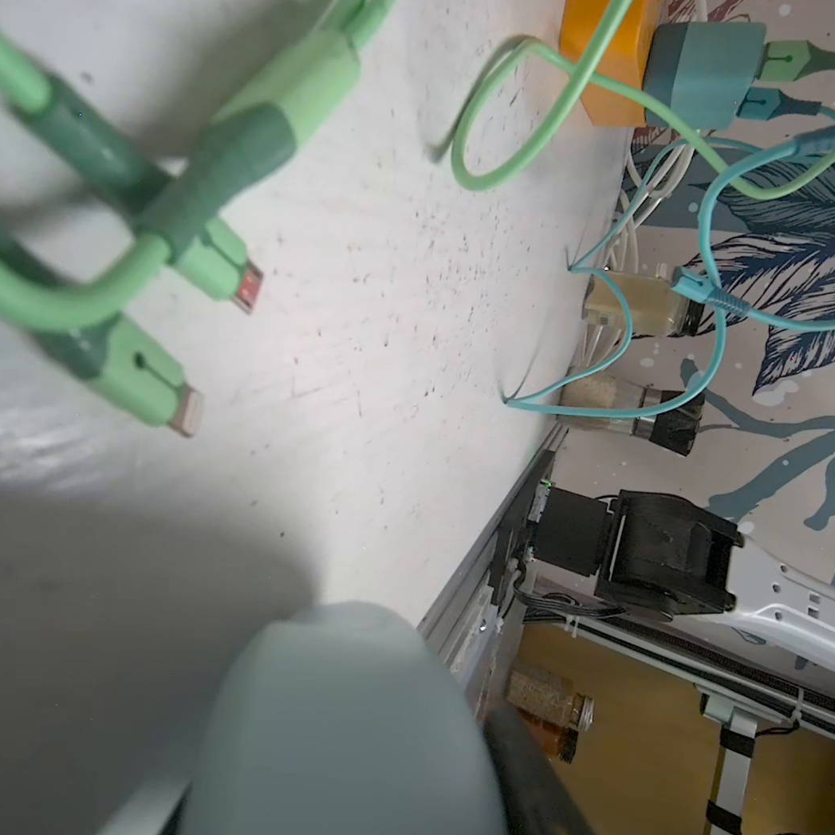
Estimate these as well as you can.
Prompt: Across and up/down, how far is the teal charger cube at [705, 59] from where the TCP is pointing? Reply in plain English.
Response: Shift it 16 cm to the right and 12 cm up.

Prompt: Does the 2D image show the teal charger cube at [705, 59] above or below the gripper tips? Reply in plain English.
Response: In the 2D image, the teal charger cube at [705, 59] is above the gripper tips.

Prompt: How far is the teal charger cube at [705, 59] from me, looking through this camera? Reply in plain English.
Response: The teal charger cube at [705, 59] sits about 25 cm away.

